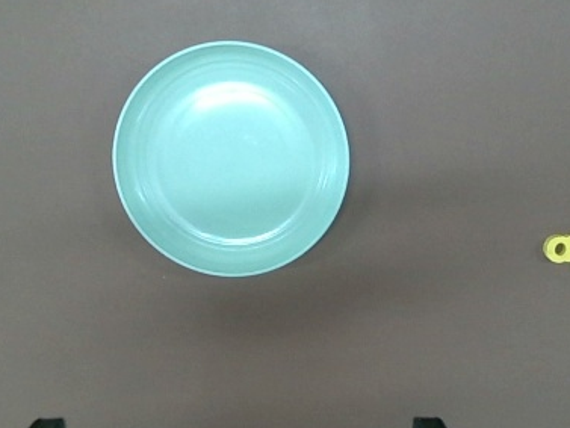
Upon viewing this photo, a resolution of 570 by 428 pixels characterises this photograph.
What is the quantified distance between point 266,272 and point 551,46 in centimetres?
31.2

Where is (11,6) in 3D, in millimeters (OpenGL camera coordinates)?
(-232, 175, -489)

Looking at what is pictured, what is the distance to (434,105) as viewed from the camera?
0.503 m

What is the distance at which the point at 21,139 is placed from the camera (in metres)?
0.511

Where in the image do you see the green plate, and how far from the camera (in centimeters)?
(232,159), 50.7 centimeters

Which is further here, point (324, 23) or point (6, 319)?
point (6, 319)

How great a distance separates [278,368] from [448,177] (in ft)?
0.767

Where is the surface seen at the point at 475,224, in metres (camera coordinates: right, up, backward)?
(0.169, -0.009, -0.522)

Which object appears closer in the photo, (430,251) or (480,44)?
(480,44)

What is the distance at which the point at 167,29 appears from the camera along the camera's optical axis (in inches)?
19.37

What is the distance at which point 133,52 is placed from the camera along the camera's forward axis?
49.6 cm

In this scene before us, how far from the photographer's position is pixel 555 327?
0.540 meters

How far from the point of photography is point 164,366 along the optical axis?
55.2cm

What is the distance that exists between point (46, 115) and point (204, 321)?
232 mm

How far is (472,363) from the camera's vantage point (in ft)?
1.799

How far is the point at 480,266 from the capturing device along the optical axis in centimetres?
53.0

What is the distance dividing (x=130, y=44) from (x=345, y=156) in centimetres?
20.5
